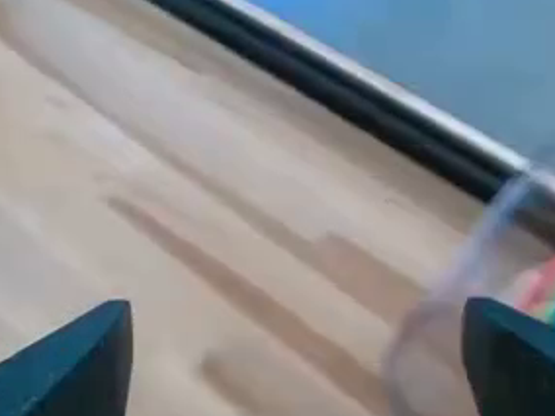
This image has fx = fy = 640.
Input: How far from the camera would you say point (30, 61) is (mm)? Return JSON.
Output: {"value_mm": 448}
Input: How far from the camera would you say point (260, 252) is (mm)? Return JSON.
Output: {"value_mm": 367}
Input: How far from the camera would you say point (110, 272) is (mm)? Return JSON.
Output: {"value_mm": 362}
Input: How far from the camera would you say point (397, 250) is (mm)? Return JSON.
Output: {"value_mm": 366}
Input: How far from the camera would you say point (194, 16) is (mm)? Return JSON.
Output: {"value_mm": 461}
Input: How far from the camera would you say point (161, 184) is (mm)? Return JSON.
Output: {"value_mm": 392}
